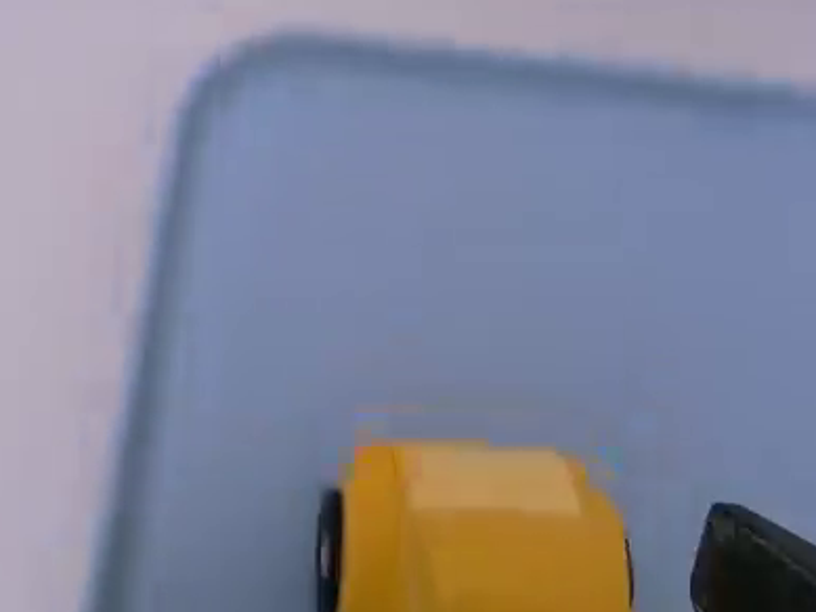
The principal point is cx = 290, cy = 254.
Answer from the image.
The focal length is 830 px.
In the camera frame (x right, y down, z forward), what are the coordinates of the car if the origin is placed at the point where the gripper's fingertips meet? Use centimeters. 3.3, 2.2, 4.0
